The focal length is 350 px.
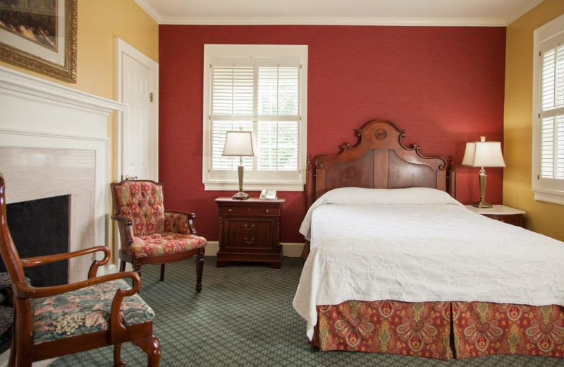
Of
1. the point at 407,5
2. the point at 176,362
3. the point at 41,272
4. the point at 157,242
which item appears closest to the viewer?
the point at 176,362

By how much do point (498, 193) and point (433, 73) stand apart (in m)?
1.65

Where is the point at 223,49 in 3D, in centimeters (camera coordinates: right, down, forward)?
(-71, -161, 422)

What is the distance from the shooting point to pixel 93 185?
2.87 meters

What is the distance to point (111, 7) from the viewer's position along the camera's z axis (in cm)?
318

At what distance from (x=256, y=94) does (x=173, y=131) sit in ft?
3.65

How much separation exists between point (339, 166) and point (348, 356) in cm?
244

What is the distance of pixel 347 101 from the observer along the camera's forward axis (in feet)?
13.8

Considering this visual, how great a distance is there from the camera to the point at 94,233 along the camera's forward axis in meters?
2.85

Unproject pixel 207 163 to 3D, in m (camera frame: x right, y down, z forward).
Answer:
(-0.91, -0.25, 4.27)

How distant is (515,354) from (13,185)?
309 centimetres

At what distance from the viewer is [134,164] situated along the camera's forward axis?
12.1ft

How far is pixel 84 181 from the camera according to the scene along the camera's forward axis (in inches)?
108

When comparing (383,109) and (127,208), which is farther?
(383,109)

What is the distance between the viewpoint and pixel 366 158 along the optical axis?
412 cm

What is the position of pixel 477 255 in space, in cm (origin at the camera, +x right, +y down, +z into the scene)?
(113, 42, 202)

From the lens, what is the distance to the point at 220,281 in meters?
3.34

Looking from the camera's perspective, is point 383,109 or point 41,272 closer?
point 41,272

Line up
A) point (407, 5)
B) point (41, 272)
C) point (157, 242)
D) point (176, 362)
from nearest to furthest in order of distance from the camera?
point (176, 362)
point (41, 272)
point (157, 242)
point (407, 5)

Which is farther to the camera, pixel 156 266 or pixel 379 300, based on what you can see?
pixel 156 266

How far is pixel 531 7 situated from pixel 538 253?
3018 mm

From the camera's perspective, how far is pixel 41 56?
89.9 inches

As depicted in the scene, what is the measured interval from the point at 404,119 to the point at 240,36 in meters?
2.22
